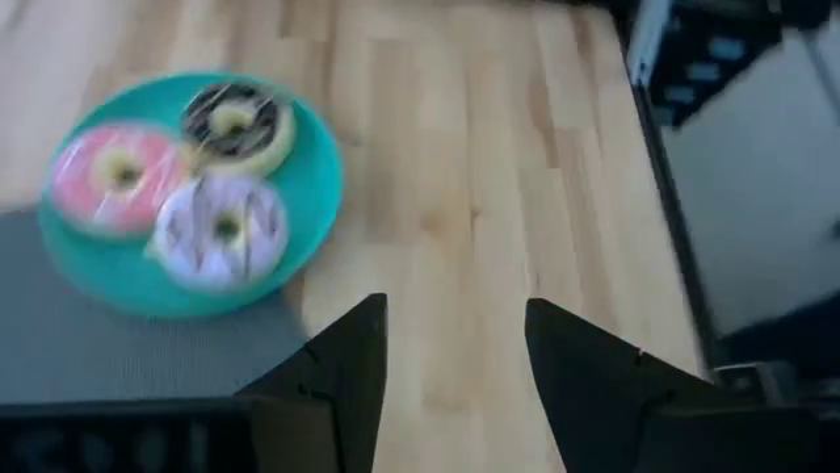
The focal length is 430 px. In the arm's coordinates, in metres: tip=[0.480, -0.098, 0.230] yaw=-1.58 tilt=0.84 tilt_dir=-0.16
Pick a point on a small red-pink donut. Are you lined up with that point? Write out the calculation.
Small red-pink donut: pixel (121, 170)
Spot straight below the gripper: (390, 407)
Offset right in the image ≈ -0.196 m
Offset up in the image ≈ 0.143 m
Image right, in the arm's axes = (cos(yaw), sin(yaw)) = (cos(-1.58), sin(-1.58)) = (-0.009, -1.000)
Image up, in the arm's axes = (-sin(yaw), cos(yaw)) = (1.000, -0.009)
Move = offset right · image right + offset up · image up = -0.196 · (-0.009, -1.000) + 0.143 · (1.000, -0.009) = (0.145, 0.195) m
Target = tip + move = (0.480, -0.098) + (0.145, 0.195) = (0.625, 0.097) m
Length of the move = √(0.145² + 0.195²) = 0.243 m
Lined up (within 0.02 m)? 0.243 ≥ 0.02, so no
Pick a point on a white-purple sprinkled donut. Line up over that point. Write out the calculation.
White-purple sprinkled donut: pixel (219, 238)
Spot straight below the gripper: (390, 407)
Offset right in the image ≈ -0.119 m
Offset up in the image ≈ 0.094 m
Image right, in the arm's axes = (cos(yaw), sin(yaw)) = (cos(-1.58), sin(-1.58)) = (-0.009, -1.000)
Image up, in the arm's axes = (-sin(yaw), cos(yaw)) = (1.000, -0.009)
Move = offset right · image right + offset up · image up = -0.119 · (-0.009, -1.000) + 0.094 · (1.000, -0.009) = (0.095, 0.118) m
Target = tip + move = (0.480, -0.098) + (0.095, 0.118) = (0.575, 0.020) m
Length of the move = √(0.095² + 0.118²) = 0.151 m
Already lined up (within 0.02 m)? 0.151 ≥ 0.02, so no
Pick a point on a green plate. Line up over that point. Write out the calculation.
Green plate: pixel (106, 267)
Spot straight below the gripper: (390, 407)
Offset right in the image ≈ -0.197 m
Offset up in the image ≈ 0.081 m
Image right, in the arm's axes = (cos(yaw), sin(yaw)) = (cos(-1.58), sin(-1.58)) = (-0.009, -1.000)
Image up, in the arm's axes = (-sin(yaw), cos(yaw)) = (1.000, -0.009)
Move = offset right · image right + offset up · image up = -0.197 · (-0.009, -1.000) + 0.081 · (1.000, -0.009) = (0.083, 0.196) m
Target = tip + move = (0.480, -0.098) + (0.083, 0.196) = (0.563, 0.098) m
Length of the move = √(0.083² + 0.196²) = 0.213 m
Already lined up (within 0.02 m)? 0.213 ≥ 0.02, so no
